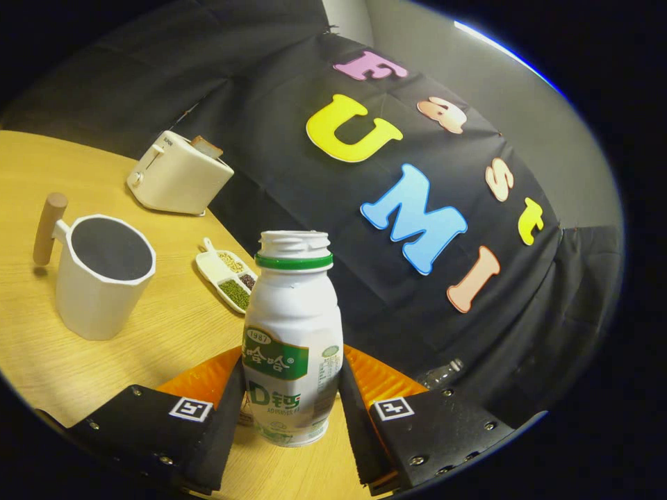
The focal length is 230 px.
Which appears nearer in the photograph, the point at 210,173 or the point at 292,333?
the point at 292,333

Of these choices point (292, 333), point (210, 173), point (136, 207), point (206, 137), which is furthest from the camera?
point (206, 137)

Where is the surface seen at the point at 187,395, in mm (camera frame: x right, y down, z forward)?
(-60, 73, 63)

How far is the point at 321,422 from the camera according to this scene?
0.111m

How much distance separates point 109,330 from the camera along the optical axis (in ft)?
0.379

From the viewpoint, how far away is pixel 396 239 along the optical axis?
79.7 centimetres

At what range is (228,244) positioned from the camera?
63.6 centimetres

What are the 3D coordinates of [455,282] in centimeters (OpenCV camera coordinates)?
(49.4, 13.9, 81.4)

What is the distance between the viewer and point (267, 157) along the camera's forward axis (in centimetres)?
77.5

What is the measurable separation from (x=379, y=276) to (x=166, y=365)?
719 millimetres

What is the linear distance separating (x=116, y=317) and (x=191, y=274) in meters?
0.257

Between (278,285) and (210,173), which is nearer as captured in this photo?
(278,285)

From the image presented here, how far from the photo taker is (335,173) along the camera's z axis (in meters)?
0.785

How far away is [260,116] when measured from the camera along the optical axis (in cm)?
77.4

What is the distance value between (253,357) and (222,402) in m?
0.033

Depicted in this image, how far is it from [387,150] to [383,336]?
2.670 feet

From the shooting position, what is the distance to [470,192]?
0.816 metres
